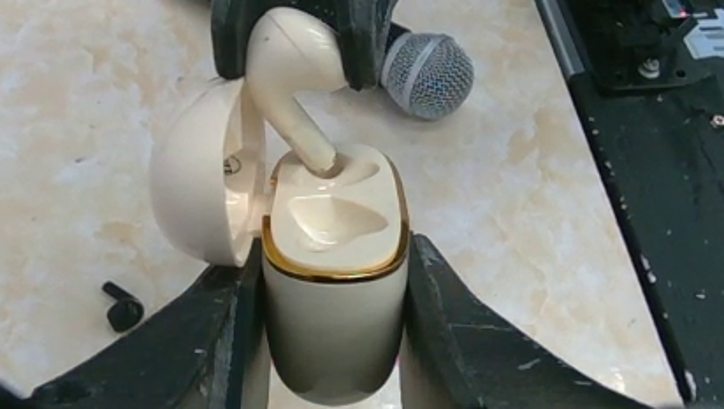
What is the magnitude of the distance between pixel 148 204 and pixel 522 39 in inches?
10.66

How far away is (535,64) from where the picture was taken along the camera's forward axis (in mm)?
501

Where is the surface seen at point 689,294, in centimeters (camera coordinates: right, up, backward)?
(17.1, -4.6, -40.7)

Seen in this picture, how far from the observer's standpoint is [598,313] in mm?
399

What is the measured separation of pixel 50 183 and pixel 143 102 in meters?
0.076

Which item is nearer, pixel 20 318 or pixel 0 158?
pixel 20 318

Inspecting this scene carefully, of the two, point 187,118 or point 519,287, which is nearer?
point 187,118

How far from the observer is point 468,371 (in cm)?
8.3

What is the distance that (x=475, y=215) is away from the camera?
429 millimetres

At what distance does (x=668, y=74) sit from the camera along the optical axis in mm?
487

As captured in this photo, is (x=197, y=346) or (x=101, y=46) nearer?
(x=197, y=346)

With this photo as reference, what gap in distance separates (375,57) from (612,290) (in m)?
0.317

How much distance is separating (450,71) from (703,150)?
0.162m

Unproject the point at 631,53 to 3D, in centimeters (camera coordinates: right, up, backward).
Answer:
(17.4, 9.8, -49.4)

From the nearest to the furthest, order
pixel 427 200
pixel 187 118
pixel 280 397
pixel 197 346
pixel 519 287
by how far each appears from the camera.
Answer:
1. pixel 197 346
2. pixel 187 118
3. pixel 280 397
4. pixel 519 287
5. pixel 427 200

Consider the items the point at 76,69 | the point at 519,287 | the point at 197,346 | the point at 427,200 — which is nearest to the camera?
the point at 197,346

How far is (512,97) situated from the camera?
1.584 ft

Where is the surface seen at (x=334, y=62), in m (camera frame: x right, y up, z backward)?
(-0.005, 0.023, -0.122)

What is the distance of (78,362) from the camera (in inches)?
14.42

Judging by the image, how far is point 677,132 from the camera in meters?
0.468

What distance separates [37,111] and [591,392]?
1.456ft

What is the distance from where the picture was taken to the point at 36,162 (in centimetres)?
43.2
